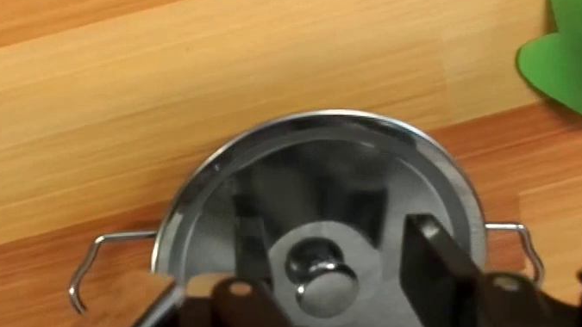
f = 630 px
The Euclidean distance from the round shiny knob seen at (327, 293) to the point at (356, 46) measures 7.6 centimeters.
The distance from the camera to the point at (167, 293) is 11.9 centimeters.
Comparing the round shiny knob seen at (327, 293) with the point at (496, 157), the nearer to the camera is the round shiny knob seen at (327, 293).
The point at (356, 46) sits 19.9 centimeters from the camera.
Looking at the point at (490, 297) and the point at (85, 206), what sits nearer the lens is the point at (490, 297).
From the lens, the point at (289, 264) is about 18.2 centimeters away.
